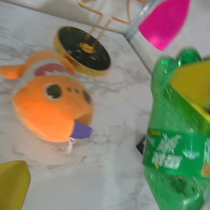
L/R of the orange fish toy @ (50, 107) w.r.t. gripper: left
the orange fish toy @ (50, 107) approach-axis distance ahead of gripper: 0.133m
